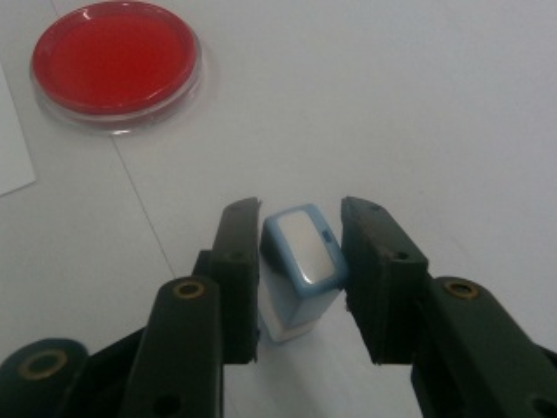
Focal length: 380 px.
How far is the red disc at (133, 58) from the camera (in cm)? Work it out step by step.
Physical span ≈ 7.6 cm
Opposite edges: (33, 58), (195, 58)
Span in the image = 195 - 33 = 162 px
Depth = focal length · physical span / span in the image = 380 · 7.6 / 162 = 17.8 cm
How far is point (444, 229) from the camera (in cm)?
16.2
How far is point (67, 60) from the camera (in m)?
0.179
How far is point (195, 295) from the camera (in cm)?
6.8
